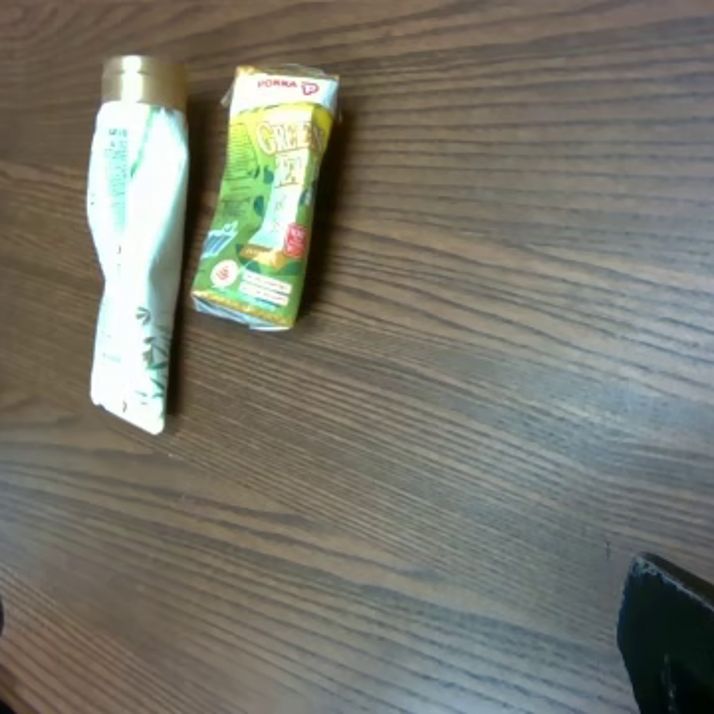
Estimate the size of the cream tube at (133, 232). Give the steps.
Physical span ≈ 20.8 cm
Edge pixels: (121, 417), (145, 59)
Span in pixels = √((145 - 121)² + (417 - 59)²) = 359 px
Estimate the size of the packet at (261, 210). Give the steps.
Physical span ≈ 12.9 cm
Edge pixels: (241, 320), (288, 68)
Span in pixels = √((288 - 241)² + (320 - 68)²) = 256 px
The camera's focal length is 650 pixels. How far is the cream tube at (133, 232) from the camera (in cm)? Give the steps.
Distance = focal length · physical span / span in pixels = 650 · 20.8 / 359 = 37.7 cm
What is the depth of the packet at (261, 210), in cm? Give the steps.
Distance = focal length · physical span / span in pixels = 650 · 12.9 / 256 = 32.8 cm
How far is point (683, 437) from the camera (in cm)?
26.7
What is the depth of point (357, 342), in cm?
34.1
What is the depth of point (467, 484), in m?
0.307
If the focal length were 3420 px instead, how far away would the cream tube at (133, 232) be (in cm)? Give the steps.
Distance = focal length · physical span / span in pixels = 3420 · 20.8 / 359 = 198.2 cm
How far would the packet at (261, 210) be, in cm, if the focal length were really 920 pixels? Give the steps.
Distance = focal length · physical span / span in pixels = 920 · 12.9 / 256 = 46.4 cm
